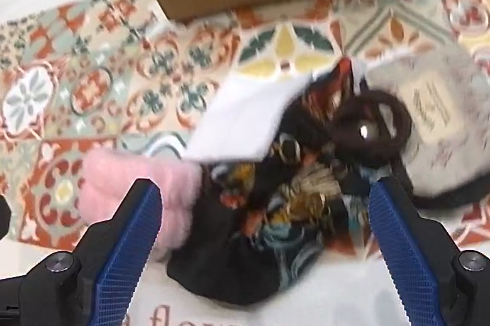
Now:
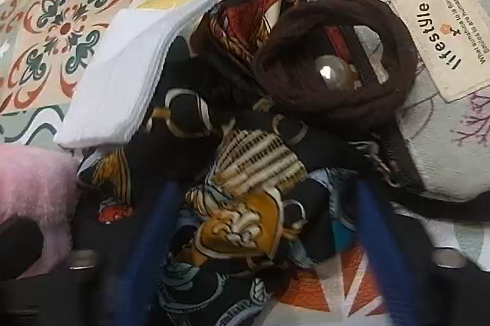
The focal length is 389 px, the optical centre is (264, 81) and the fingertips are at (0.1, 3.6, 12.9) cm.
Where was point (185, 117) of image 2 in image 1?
[289, 151]
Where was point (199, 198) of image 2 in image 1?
[287, 191]
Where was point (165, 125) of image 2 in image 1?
[279, 154]
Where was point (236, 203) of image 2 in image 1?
[306, 195]
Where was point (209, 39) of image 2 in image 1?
[300, 108]
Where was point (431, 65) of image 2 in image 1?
[418, 125]
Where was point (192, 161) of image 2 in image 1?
[287, 173]
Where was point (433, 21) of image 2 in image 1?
[421, 101]
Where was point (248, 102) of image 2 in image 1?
[320, 144]
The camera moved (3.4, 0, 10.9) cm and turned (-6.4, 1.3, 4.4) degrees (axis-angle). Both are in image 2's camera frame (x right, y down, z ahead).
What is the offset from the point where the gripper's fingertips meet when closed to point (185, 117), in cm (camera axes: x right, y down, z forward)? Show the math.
In image 1: (289, 151)
Lens distortion: small
Corrected for the turn = (289, 151) rotated by (6.4, -1.3, -4.4) degrees = (283, 105)
Disparity in x = 283 - 185 = 98 px
Pixels from centre = 283 - 264 = 19 px
Depth = (focal length × move right - pixels from centre × move ahead) / disparity = (389 × 3.4 - 19 × 10.9) / 98 = (1322.6 - 207.1) / 98 = 1115.5 / 98 = 11.4 cm
Right of the camera = (x - centre x) × depth / focal length = (185 - 264) × 11.4 / 389 = -2.3 cm
Down from the camera = (y - centre y) × depth / focal length = (117 - 81) × 11.4 / 389 = 1.1 cm
From the fingertips = (right, down, depth) - fingertips = (-2.3, 1.1, 11.4) - (0.1, 3.6, 12.9) = (-2.4, -2.5, -1.5) cm
Would the fingertips close on that exact spot? no
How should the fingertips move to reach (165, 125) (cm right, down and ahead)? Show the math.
In image 1: (279, 154)
Lens distortion: small
Corrected for the turn = (279, 154) rotated by (6.4, -1.3, -4.4) degrees = (274, 109)
Disparity in x = 274 - 165 = 109 px
Pixels from centre = 274 - 264 = 10 px
Depth = (focal length × move right - pixels from centre × move ahead) / disparity = (389 × 3.4 - 10 × 10.9) / 109 = (1322.6 - 109) / 109 = 1213.6 / 109 = 11.1 cm
Right of the camera = (x - centre x) × depth / focal length = (165 - 264) × 11.1 / 389 = -2.8 cm
Down from the camera = (y - centre y) × depth / focal length = (125 - 81) × 11.1 / 389 = 1.3 cm
From the fingertips = (right, down, depth) - fingertips = (-2.8, 1.3, 11.1) - (0.1, 3.6, 12.9) = (-2.9, -2.3, -1.8) cm
Would the fingertips close on that exact spot? no
